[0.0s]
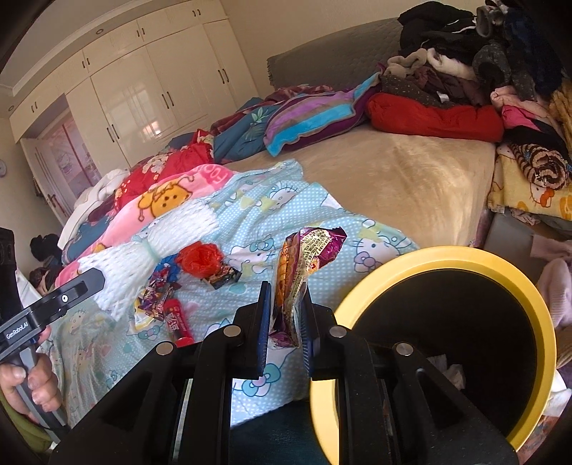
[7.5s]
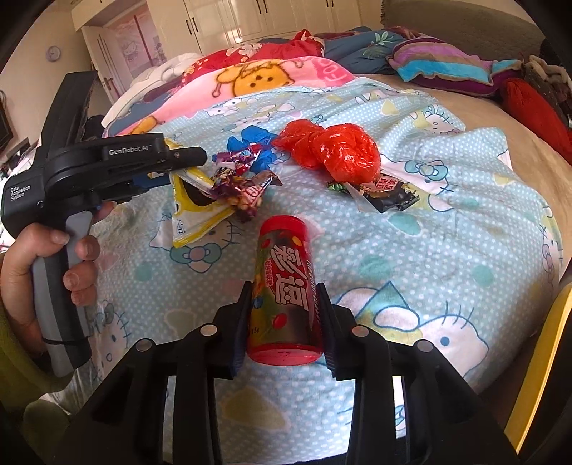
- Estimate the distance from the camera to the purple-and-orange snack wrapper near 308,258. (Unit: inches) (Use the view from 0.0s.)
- 4.4 in
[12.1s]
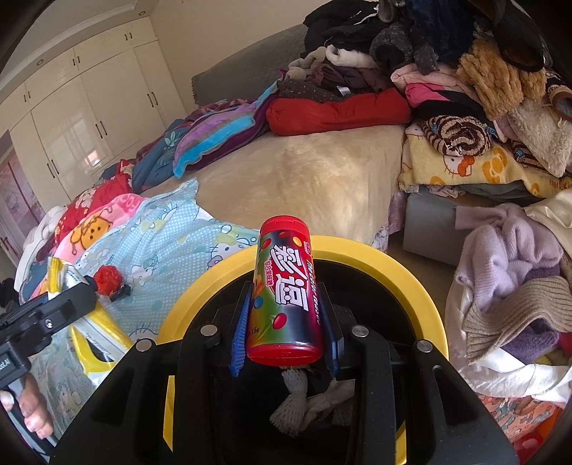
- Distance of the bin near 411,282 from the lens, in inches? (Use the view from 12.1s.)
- 6.5 in
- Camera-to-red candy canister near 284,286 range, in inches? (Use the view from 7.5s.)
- 4.0 in
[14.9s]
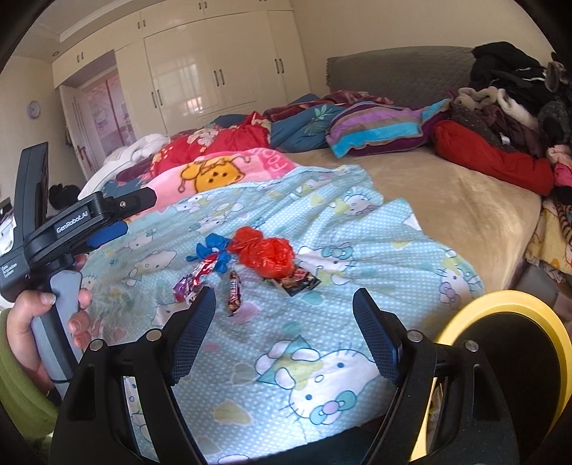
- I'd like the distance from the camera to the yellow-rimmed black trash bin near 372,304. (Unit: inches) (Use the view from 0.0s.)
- 8.3 in
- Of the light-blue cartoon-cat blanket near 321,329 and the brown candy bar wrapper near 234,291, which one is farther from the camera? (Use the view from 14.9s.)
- the brown candy bar wrapper
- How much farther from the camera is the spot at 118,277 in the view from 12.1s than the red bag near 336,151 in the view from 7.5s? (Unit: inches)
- 6.7 in
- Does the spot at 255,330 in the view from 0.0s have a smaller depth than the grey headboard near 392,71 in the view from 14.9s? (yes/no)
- yes
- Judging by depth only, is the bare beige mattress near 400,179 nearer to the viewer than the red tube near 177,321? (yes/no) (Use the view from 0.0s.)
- no
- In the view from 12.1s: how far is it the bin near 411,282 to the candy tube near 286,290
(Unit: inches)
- 5.1 in
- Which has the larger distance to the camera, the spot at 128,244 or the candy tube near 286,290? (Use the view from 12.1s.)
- the spot at 128,244
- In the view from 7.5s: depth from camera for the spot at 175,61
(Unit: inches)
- 32.9 in
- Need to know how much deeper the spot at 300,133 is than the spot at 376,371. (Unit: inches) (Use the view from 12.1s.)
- 24.9 in
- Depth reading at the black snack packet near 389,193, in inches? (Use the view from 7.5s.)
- 5.8 in
